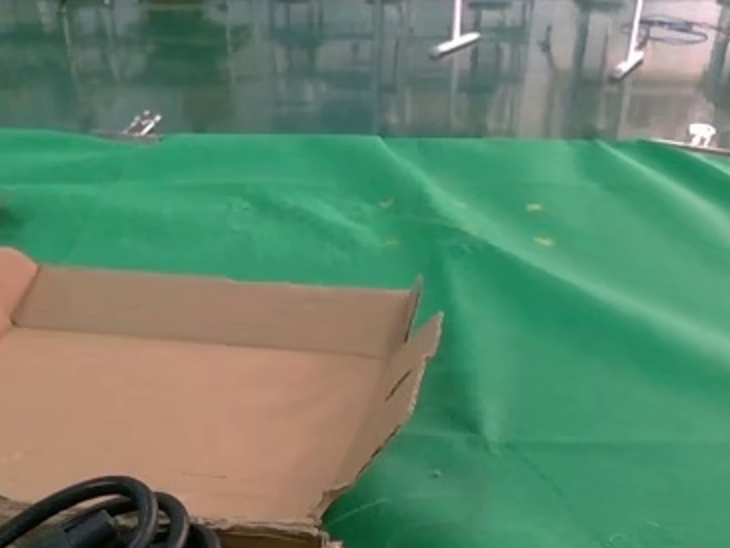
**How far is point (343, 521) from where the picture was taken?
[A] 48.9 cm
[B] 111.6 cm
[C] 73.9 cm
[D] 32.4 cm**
[D] 32.4 cm

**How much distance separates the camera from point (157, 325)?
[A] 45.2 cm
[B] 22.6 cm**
[A] 45.2 cm

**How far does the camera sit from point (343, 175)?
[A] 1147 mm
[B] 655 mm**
[B] 655 mm

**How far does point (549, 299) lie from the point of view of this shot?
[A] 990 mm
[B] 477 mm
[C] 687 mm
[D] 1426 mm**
[B] 477 mm

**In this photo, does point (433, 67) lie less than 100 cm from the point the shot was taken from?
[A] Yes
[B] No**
[B] No

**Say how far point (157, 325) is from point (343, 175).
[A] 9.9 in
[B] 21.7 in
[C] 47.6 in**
[A] 9.9 in

